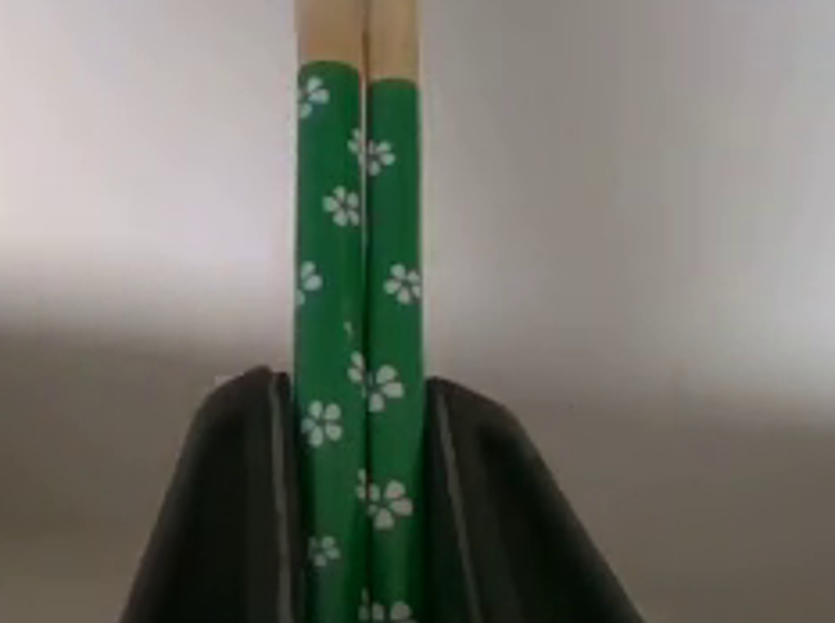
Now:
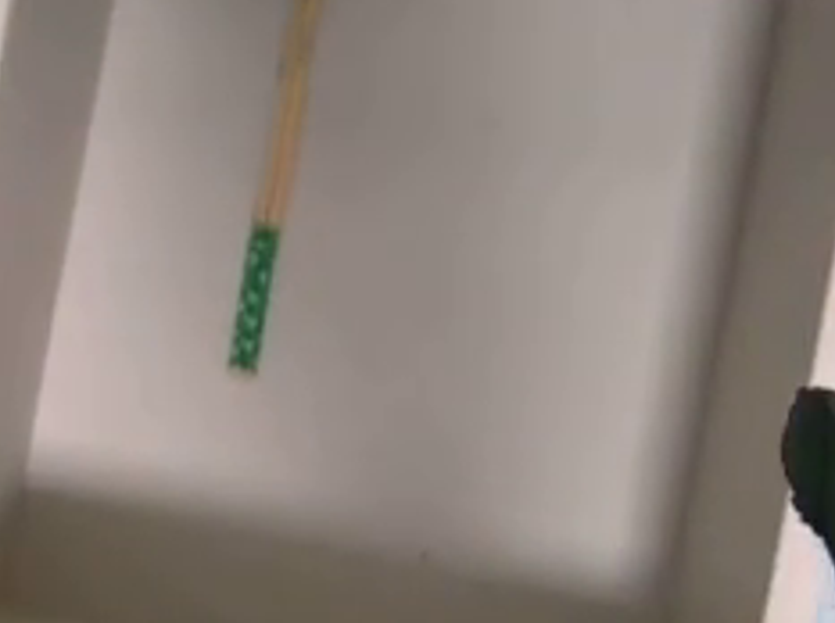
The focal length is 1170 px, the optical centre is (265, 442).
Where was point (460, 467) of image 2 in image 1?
[724, 237]
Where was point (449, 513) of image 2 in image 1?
[703, 321]
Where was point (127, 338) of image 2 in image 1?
[99, 46]
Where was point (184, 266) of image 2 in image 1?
out of view
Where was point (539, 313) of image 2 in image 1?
out of view
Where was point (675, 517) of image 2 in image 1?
out of view
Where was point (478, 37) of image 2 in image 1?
out of view
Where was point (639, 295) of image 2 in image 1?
out of view
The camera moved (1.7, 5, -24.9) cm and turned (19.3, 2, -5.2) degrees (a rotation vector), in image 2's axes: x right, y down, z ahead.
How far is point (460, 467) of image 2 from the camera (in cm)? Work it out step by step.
In image 1: (724, 237)
Lens distortion: small
With the camera's turn undone = (724, 237) rotated by (-19.3, -2, 5.2) degrees = (678, 675)
Shift in x = 678 - 460 = 218 px
Pixels from centre = 678 - 265 = 413 px
Depth = (focal length * move right - pixels from centre * move ahead) / shift = (1170 * 1.7 - 413 * (-24.9)) / 218 = (1989 - (-10283.7)) / 218 = 12272.7 / 218 = 56.3 cm
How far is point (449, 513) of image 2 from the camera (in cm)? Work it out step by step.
In image 1: (703, 321)
Lens distortion: small
With the camera's turn undone = (703, 321) rotated by (-19.3, -2, 5.2) degrees = (659, 759)
Shift in y = 759 - 513 = 246 px
Pixels from centre = 759 - 442 = 317 px
Depth = (focal length * move down - pixels from centre * move ahead) / shift = (1170 * 5 - 317 * (-24.9)) / 246 = (5850 - (-7893.3)) / 246 = 13743.3 / 246 = 55.9 cm
